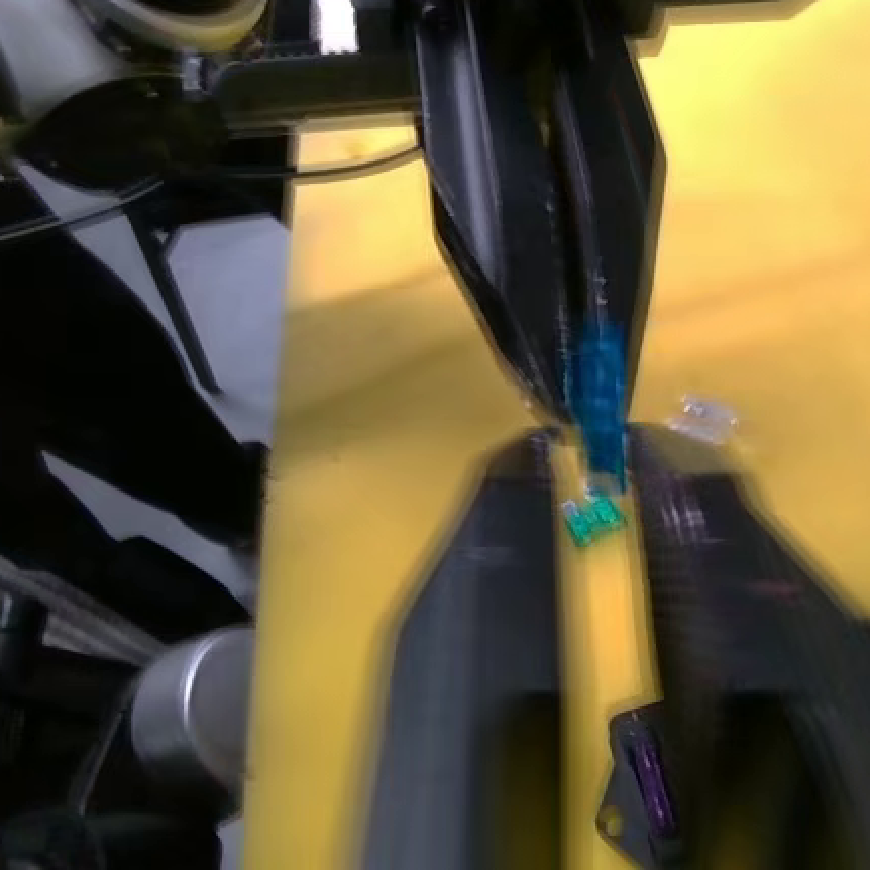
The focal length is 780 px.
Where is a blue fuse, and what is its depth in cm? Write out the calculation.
Pixel: (602, 350)
Edge pixels: (598, 323), (598, 491)
Span in pixels = 491 - 323 = 168 px
True span ≈ 2.0 cm
Distance from the camera = focal length · true span / span in pixels = 780 · 2.0 / 168 = 9.3 cm
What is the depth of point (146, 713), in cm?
38.8
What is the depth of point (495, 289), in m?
0.099
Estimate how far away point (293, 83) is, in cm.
13.4
